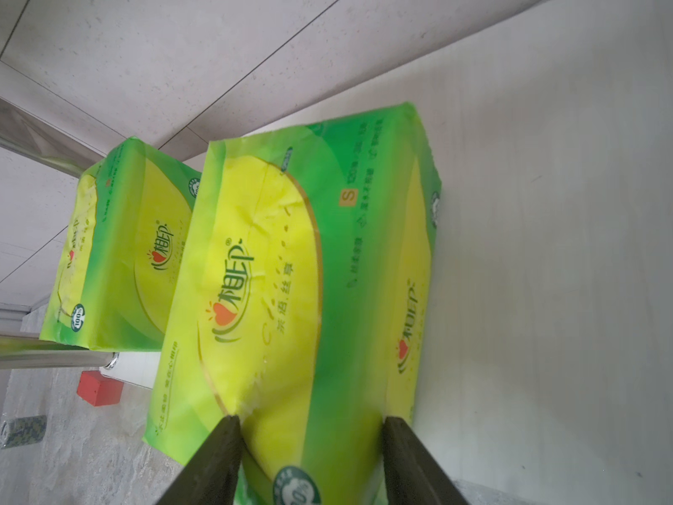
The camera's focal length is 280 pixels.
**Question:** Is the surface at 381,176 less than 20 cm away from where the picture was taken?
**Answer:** yes

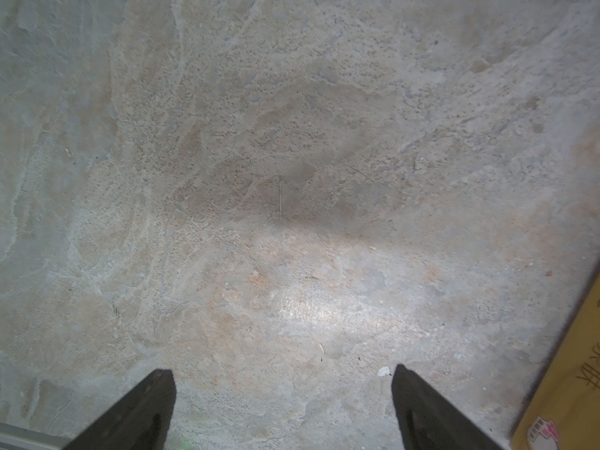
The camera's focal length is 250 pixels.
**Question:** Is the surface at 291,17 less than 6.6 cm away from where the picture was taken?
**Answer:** no

